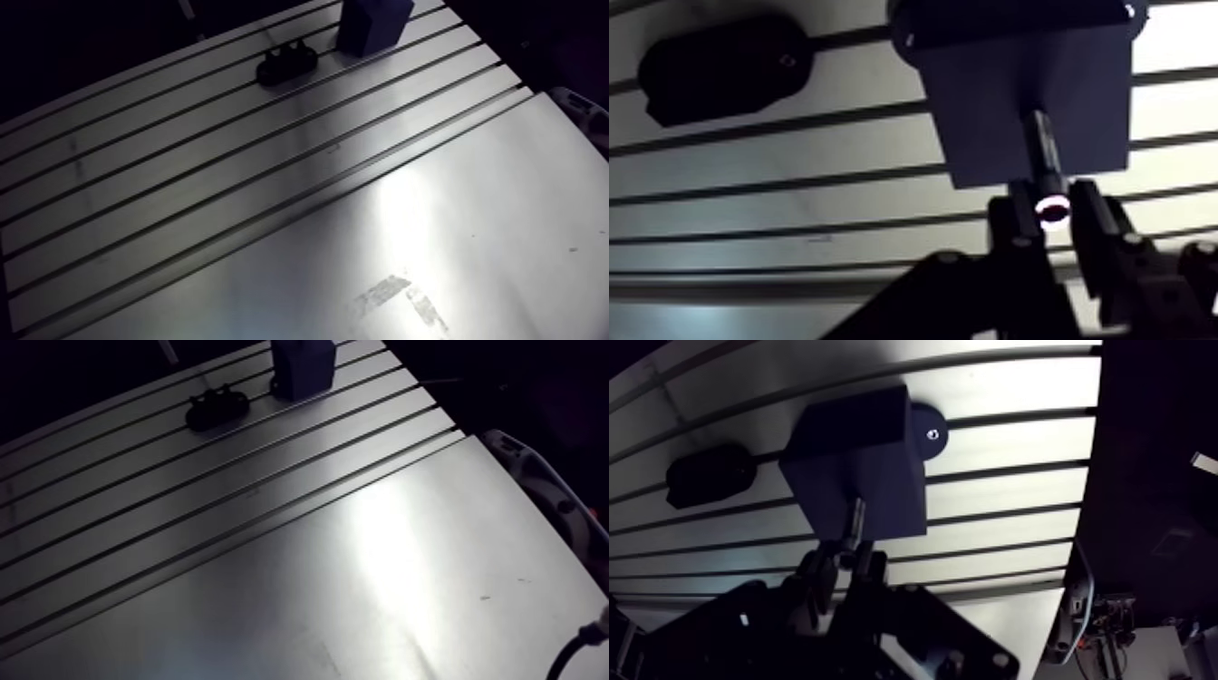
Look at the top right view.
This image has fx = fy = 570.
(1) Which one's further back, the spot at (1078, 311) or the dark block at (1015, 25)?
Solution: The spot at (1078, 311)
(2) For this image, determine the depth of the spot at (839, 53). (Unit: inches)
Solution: Approx. 10.9 inches
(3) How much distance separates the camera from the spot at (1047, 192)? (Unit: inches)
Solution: Approx. 6.7 inches
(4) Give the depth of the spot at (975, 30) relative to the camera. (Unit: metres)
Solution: Approx. 0.186 metres
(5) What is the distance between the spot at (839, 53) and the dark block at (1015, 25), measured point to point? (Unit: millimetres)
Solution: Approx. 118 millimetres
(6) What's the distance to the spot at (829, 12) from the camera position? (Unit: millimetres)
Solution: Approx. 258 millimetres
